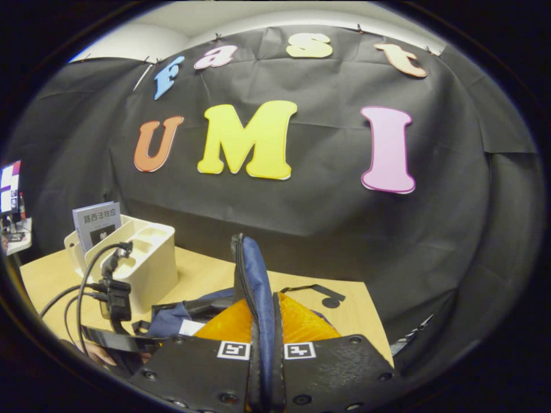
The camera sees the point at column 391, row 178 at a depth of 17.9 in.
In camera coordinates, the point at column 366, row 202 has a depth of 19.6 in.
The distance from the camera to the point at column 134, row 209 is 30.8 in.
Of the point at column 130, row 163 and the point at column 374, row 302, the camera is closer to the point at column 374, row 302.
